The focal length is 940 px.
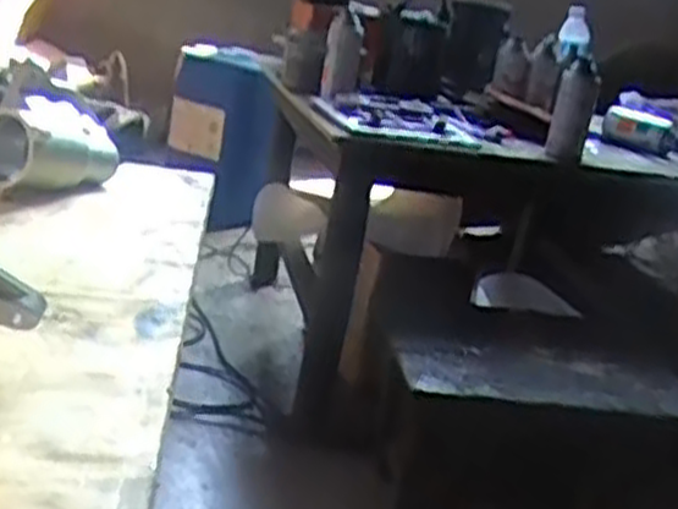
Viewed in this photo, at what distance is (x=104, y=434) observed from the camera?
0.48 m

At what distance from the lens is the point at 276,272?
2117 millimetres

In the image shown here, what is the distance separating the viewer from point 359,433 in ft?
5.00

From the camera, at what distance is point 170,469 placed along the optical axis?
1353 millimetres

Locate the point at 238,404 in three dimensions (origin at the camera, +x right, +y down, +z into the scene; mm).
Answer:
(-169, 252, 1588)

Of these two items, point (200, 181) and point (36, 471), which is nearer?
point (36, 471)

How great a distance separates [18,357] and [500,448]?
0.76 m

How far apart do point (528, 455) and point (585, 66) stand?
0.66m

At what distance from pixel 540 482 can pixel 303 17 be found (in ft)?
3.78

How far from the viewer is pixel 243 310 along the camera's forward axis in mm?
1989

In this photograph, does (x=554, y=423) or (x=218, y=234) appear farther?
(x=218, y=234)

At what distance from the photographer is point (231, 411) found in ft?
5.11

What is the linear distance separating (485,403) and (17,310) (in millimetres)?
735

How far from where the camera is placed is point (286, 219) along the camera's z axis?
1.79 m

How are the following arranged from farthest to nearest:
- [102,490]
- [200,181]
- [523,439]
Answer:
[523,439], [200,181], [102,490]

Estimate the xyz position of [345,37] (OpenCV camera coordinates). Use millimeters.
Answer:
(11, -392, 1698)

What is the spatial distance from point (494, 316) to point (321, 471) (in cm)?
35.6

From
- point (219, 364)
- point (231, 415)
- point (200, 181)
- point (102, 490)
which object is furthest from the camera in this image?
point (219, 364)

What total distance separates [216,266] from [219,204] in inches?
11.79

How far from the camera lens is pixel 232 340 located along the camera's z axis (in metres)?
1.84

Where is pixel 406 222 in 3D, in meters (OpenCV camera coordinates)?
(0.112, -0.054, 1.556)

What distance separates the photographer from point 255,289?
6.951 ft

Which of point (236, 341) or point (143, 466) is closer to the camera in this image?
point (143, 466)
